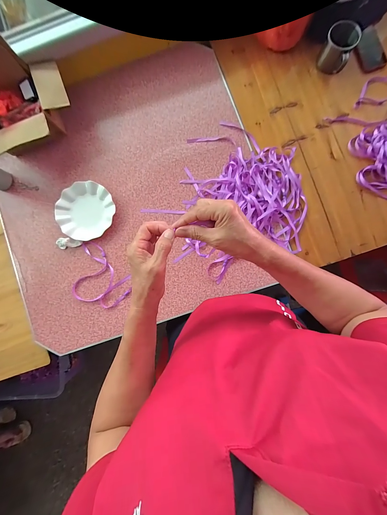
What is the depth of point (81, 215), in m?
0.635
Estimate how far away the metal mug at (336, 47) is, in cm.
60.6
